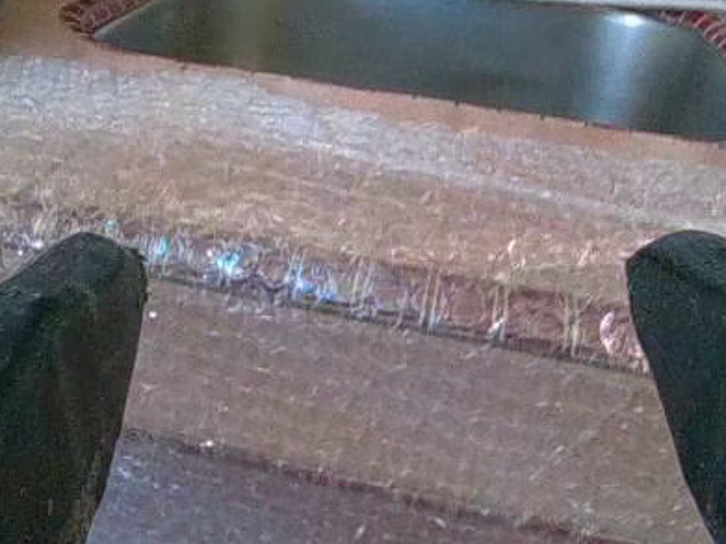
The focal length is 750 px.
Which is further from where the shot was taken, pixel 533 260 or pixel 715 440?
pixel 533 260

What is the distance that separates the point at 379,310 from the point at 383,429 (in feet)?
0.133

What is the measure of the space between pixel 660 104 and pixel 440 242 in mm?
439

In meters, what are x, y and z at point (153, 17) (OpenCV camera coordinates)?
(-0.145, -0.175, 0.494)

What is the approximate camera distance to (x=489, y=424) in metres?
0.221

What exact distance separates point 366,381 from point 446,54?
47.9cm

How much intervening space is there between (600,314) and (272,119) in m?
0.151

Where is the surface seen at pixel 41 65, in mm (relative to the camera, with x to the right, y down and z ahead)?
(-144, -92, 321)

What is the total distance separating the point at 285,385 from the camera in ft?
0.747

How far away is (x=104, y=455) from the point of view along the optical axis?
8.7 cm

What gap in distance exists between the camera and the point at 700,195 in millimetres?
278

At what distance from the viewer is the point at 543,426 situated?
218mm

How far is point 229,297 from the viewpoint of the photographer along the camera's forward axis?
218mm

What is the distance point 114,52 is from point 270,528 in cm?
22.9

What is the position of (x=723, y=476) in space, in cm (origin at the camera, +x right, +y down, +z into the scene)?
(3.9, 2.2, 8.4)

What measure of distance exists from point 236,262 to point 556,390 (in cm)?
9.8

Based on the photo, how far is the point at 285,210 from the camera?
0.757 ft

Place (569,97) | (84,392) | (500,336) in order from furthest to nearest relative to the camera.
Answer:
(569,97), (500,336), (84,392)

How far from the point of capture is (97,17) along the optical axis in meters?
0.424

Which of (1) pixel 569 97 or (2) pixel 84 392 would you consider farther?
(1) pixel 569 97

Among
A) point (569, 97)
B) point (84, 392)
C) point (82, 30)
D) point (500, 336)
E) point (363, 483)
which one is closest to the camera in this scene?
point (84, 392)

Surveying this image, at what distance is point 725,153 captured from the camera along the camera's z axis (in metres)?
0.321

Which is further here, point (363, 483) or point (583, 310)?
point (363, 483)
